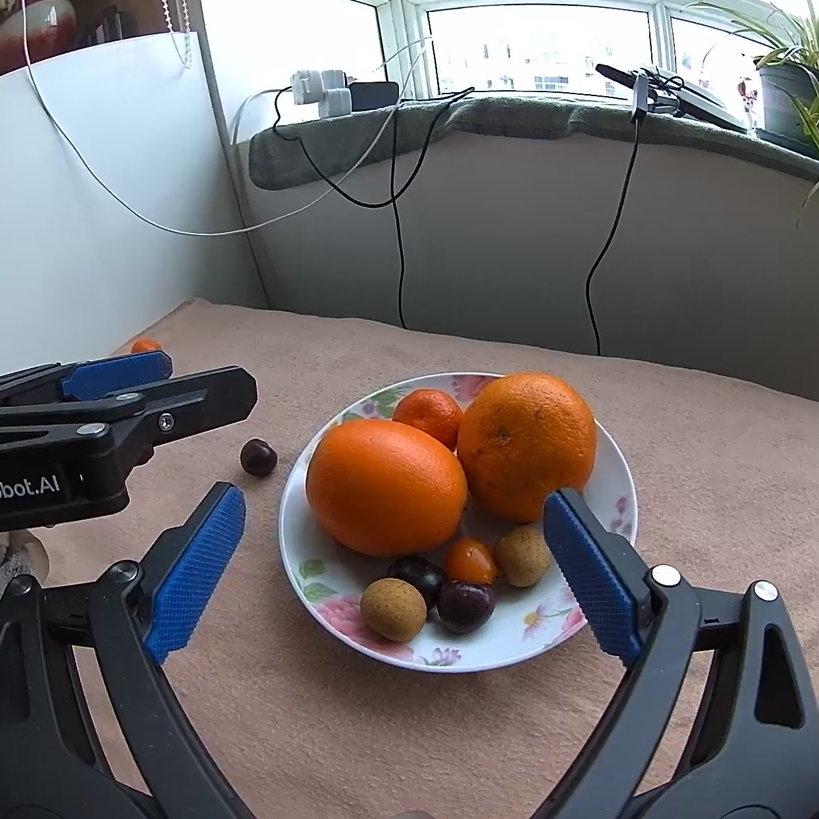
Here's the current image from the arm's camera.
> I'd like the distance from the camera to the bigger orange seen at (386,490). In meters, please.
0.163 meters.
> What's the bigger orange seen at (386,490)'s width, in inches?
2.8 inches.
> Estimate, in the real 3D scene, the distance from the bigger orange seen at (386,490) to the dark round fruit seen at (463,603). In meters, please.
0.057 meters.
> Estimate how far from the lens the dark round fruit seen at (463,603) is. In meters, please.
0.143 meters.
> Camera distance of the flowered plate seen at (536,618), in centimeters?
13.9 centimeters.
